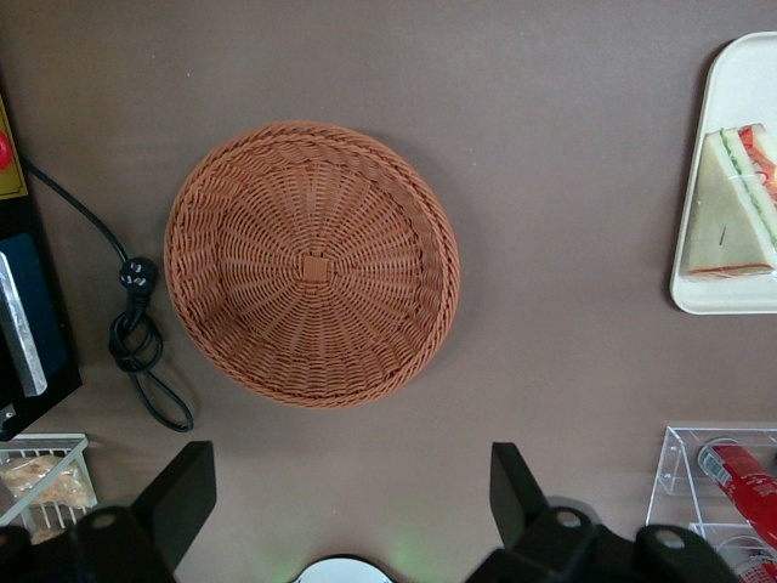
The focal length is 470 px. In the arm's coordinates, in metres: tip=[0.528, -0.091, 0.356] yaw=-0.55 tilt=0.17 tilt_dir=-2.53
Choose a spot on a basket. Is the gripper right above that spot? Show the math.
Basket: at (311, 258)
Going straight down, the gripper lands at: (400, 243)
Offset right in the image ≈ -0.094 m
Offset up in the image ≈ -0.014 m
Image right, in the arm's axes = (cos(yaw), sin(yaw)) = (cos(-0.55), sin(-0.55)) = (0.853, -0.523)
Image up, in the arm's axes = (-sin(yaw), cos(yaw)) = (0.523, 0.853)
Move = offset right × image right + offset up × image up = -0.094 × (0.853, -0.523) + (-0.014) × (0.523, 0.853) = (-0.088, 0.037) m
New position = tip + move = (0.528, -0.091) + (-0.088, 0.037) = (0.440, -0.054) m
Distance to move = √((-0.088)² + 0.037²) = 0.095 m
Lined up (within 0.02 m)? 0.095 ≥ 0.02, so no
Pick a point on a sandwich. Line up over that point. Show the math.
Sandwich: at (732, 225)
Going straight down, the gripper lands at: (400, 243)
Offset right in the image ≈ 0.301 m
Offset up in the image ≈ 0.026 m
Image right, in the arm's axes = (cos(yaw), sin(yaw)) = (cos(-0.55), sin(-0.55)) = (0.853, -0.523)
Image up, in the arm's axes = (-sin(yaw), cos(yaw)) = (0.523, 0.853)
Move = offset right × image right + offset up × image up = 0.301 × (0.853, -0.523) + 0.026 × (0.523, 0.853) = (0.270, -0.135) m
New position = tip + move = (0.528, -0.091) + (0.270, -0.135) = (0.798, -0.226) m
Distance to move = √(0.270² + (-0.135)²) = 0.302 m
Lined up already (within 0.02 m)? 0.302 ≥ 0.02, so no
